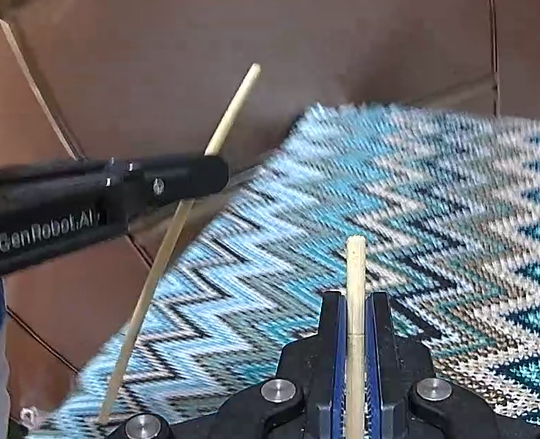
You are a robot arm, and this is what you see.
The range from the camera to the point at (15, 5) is 0.353 meters.
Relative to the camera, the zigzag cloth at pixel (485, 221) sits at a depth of 0.321 meters.
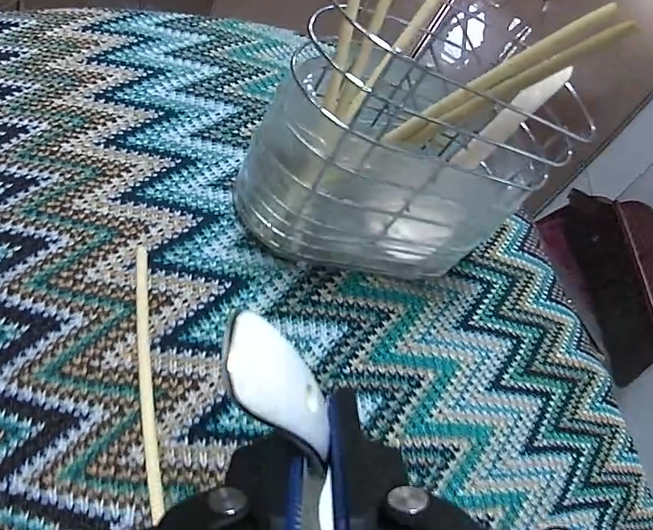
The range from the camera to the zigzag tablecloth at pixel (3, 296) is 0.184 meters.
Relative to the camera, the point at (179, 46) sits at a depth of 0.323 meters.
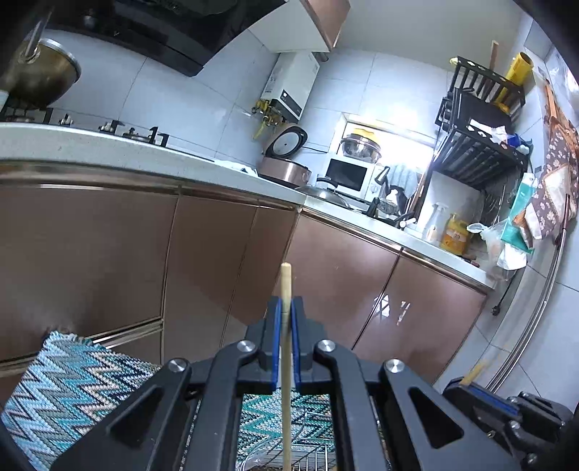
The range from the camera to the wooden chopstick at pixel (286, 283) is 0.123 meters.
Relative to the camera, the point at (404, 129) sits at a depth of 1.219 meters.
